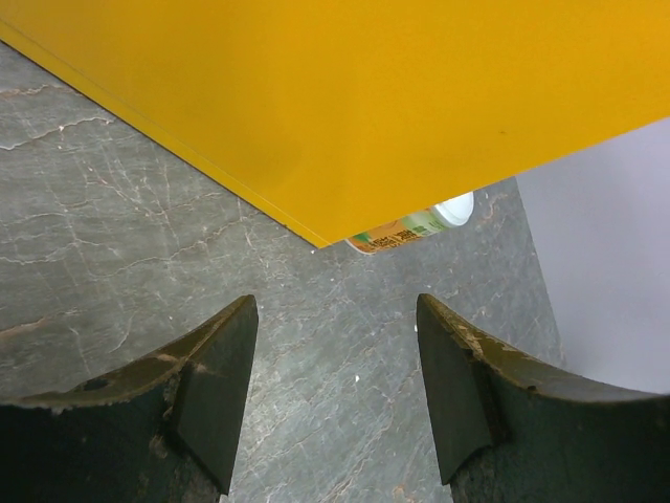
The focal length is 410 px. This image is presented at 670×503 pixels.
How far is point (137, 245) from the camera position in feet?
0.662

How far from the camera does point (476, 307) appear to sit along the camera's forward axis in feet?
1.583

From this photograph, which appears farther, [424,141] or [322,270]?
[322,270]

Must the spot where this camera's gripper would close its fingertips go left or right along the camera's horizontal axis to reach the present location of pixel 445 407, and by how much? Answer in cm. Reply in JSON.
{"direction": "right", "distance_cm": 3.0}

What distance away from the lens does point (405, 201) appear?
0.785ft

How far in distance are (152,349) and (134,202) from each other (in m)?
0.074

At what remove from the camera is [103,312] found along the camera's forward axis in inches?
7.17

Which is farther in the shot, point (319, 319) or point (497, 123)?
point (319, 319)

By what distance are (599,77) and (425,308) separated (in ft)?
0.385

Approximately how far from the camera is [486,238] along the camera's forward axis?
56.6 cm

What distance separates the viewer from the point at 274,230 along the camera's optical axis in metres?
0.274

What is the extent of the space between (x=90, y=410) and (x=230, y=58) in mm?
161

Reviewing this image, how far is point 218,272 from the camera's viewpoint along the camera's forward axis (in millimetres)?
232

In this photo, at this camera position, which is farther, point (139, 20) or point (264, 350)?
point (264, 350)

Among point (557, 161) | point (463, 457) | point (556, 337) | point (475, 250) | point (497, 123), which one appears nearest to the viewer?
point (463, 457)

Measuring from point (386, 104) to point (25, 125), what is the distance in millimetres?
160

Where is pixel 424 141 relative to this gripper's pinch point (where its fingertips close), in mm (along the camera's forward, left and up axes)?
(50, -43, 72)

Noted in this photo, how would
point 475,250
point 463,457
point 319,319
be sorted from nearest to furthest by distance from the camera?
point 463,457, point 319,319, point 475,250

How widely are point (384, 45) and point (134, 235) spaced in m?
0.147

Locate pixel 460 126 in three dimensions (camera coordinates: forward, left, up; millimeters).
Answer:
(188, -55, 57)

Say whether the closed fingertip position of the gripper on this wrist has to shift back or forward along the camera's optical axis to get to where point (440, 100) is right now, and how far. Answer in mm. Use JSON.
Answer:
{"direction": "forward", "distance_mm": 28}

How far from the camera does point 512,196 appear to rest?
721 millimetres

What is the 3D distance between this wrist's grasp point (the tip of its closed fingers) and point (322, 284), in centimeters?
14.6

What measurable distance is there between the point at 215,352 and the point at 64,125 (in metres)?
0.162

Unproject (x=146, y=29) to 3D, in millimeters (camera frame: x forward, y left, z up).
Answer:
(166, 80, 91)

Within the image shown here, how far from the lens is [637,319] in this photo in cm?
68.2

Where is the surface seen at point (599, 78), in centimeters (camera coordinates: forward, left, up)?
(15.9, -10.2, 6.8)
